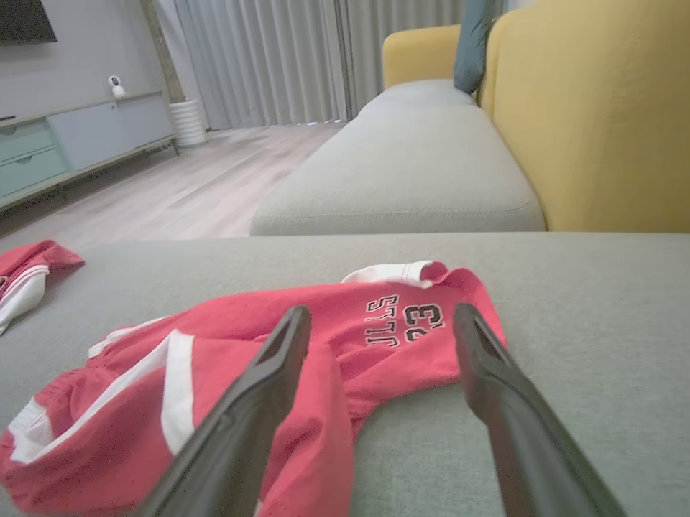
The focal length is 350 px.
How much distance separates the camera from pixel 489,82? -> 150.8 cm
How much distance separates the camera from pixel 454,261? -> 36.4 cm
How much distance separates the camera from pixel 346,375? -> 22.6 cm
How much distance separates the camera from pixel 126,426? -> 18.7 cm
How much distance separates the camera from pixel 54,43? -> 251.6 cm
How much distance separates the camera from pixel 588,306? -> 27.1 cm
